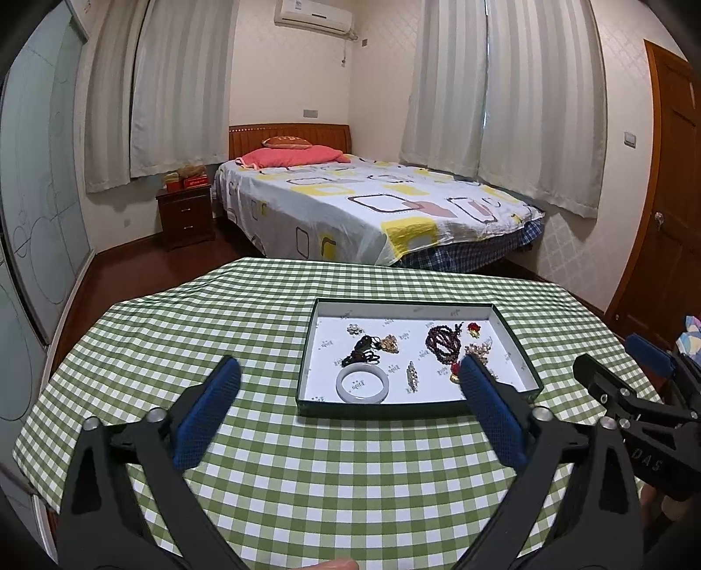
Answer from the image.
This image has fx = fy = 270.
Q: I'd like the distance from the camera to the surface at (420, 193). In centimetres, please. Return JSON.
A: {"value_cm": 116.6}
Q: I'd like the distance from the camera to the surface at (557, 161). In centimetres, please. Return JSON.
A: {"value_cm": 119.3}
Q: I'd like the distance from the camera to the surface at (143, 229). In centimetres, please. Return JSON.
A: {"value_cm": 188.4}
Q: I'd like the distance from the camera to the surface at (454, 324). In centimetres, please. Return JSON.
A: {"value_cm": 45.9}
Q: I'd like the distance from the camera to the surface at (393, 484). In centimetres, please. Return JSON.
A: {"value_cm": 22.0}
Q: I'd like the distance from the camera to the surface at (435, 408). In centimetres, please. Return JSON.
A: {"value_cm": 28.2}
